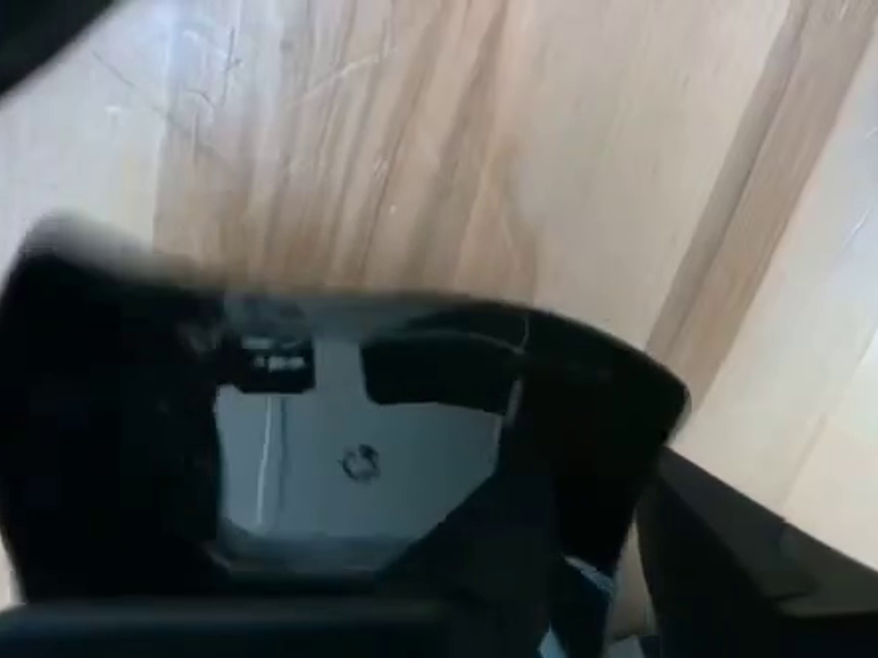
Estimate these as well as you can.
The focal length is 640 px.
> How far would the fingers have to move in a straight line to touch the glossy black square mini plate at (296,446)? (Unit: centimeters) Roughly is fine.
5 cm
